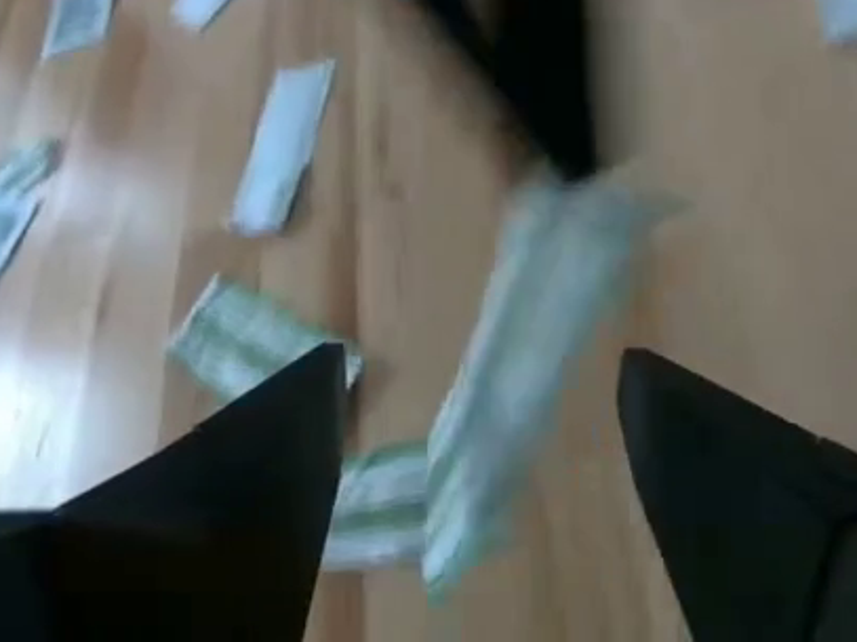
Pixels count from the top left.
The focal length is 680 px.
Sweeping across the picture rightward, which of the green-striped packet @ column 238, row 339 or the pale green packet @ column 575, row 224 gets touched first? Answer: The green-striped packet
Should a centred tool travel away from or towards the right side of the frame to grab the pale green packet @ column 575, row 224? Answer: Towards
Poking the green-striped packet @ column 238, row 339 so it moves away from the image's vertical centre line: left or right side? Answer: Right
